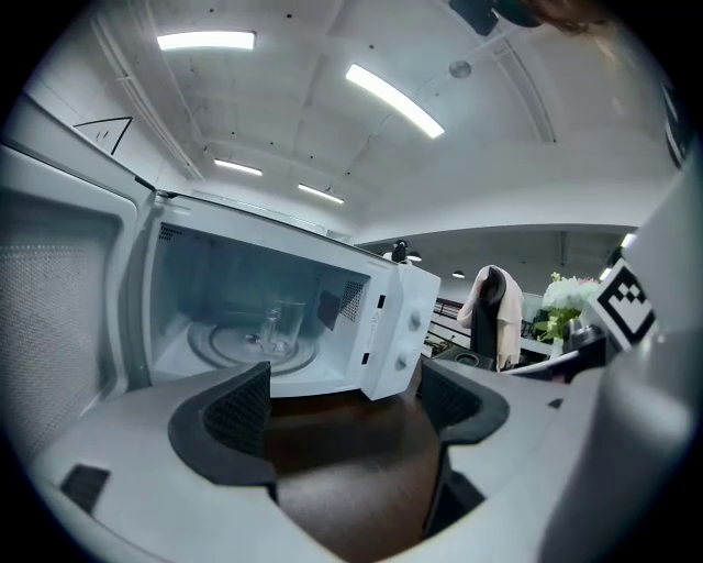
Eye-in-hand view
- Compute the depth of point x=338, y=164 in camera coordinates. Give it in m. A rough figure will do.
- ~3.70 metres
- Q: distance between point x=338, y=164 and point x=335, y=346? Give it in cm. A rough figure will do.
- ~462 centimetres
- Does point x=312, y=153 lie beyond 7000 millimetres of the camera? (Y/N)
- N
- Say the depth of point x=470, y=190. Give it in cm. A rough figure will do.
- ~217 centimetres
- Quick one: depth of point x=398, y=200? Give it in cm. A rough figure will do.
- ~388 centimetres
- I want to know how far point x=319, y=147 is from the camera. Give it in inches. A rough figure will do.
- ~128 inches
